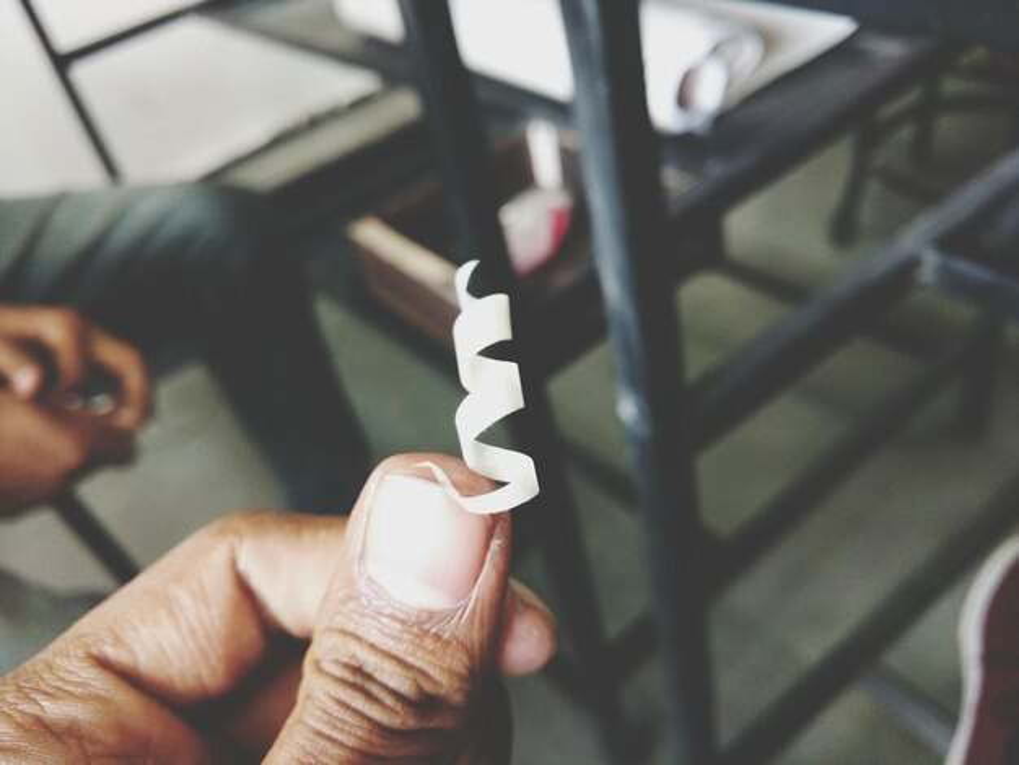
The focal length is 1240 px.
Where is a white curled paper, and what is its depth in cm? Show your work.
Position in the image: (489, 397)
Edge pixels: (472, 261), (502, 508)
Apparent size = sqrt((502 - 472)^2 + (508 - 261)^2) = 249 px
Physical size: about 2.8 cm
Depth = focal length * physical size / apparent size = 1240 * 2.8 / 249 = 13.9 cm
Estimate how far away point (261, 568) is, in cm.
19.5
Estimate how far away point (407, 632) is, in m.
0.164
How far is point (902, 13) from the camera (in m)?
0.164
